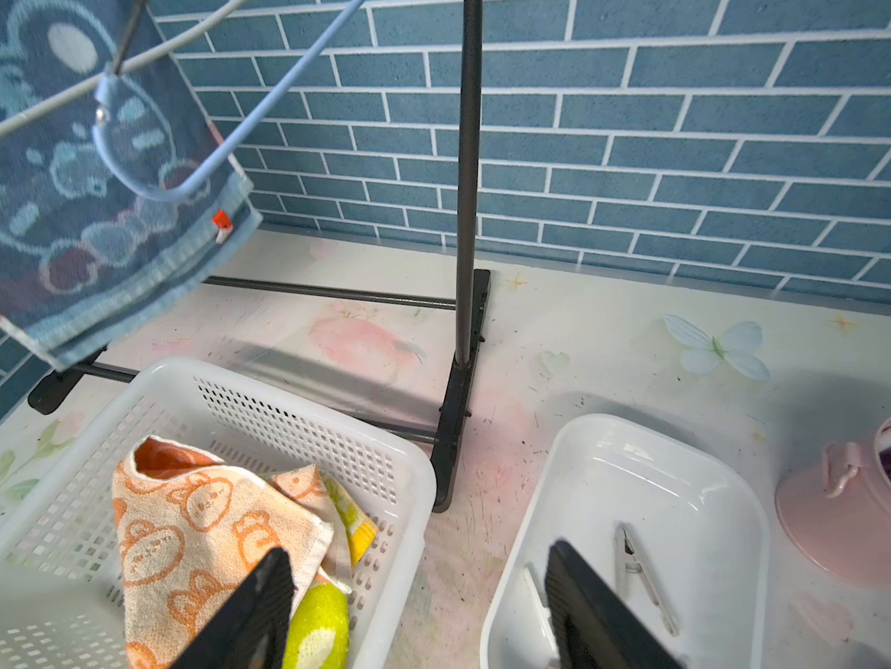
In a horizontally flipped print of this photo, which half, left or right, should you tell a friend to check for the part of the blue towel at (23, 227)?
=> Right
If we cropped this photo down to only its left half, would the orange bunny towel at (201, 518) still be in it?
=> Yes
